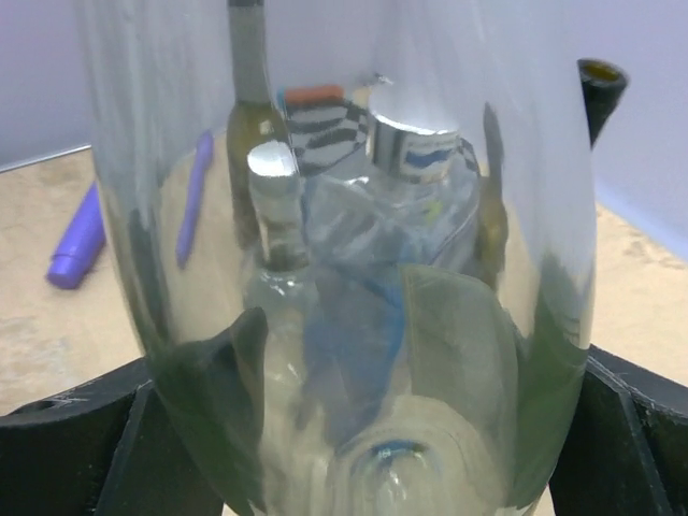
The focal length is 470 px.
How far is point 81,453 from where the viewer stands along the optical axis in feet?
0.263

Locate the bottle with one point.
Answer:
[356,238]

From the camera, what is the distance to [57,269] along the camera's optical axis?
0.454 meters

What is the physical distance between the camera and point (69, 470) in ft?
0.256

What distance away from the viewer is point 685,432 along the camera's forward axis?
0.060 metres

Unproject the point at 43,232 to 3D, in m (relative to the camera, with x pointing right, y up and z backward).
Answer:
(-0.311, 0.026, -0.517)

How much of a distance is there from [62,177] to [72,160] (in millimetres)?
33

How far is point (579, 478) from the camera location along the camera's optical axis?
0.074 m

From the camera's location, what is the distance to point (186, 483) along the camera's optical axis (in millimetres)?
110

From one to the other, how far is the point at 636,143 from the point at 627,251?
14.2cm

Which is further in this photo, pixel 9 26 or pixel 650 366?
pixel 9 26

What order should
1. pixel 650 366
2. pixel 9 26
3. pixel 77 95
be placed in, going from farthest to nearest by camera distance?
pixel 77 95 → pixel 9 26 → pixel 650 366

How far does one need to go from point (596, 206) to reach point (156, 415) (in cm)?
64.7

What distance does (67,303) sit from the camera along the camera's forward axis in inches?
18.07

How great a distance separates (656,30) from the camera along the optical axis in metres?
0.507

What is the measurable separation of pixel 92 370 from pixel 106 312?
0.060 meters

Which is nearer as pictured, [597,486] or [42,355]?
[597,486]

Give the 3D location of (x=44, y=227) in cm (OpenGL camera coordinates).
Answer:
(-31.3, 3.2, -52.1)
